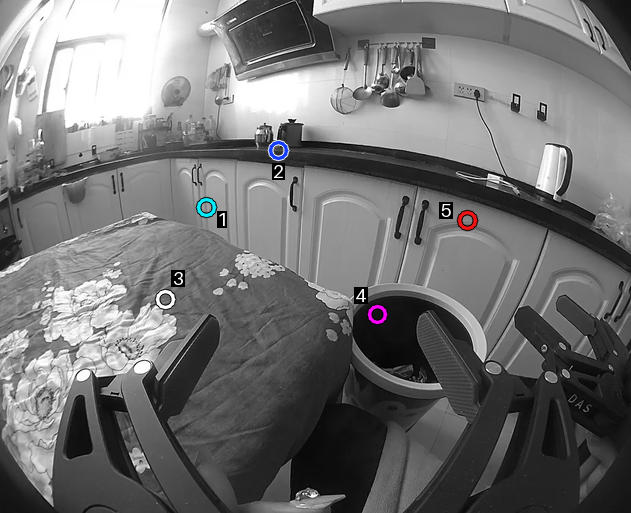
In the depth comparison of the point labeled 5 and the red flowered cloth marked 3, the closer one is the red flowered cloth marked 3.
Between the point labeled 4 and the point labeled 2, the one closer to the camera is the point labeled 4.
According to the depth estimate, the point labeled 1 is 50.8 inches from the camera.
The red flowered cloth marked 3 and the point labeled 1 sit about 43.9 inches from each other.
